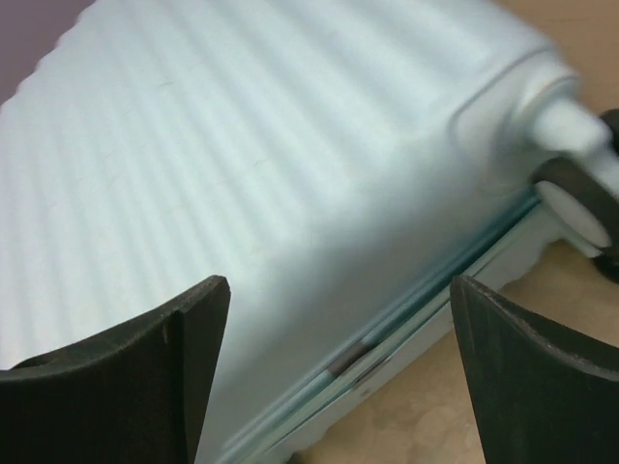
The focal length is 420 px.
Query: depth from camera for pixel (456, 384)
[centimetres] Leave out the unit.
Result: 34.4
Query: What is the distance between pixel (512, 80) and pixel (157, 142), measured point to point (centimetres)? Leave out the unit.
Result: 22.1
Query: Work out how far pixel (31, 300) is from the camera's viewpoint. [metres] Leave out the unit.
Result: 0.306
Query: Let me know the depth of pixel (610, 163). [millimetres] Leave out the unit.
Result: 182
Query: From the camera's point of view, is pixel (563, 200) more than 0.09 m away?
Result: Yes
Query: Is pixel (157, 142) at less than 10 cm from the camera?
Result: No
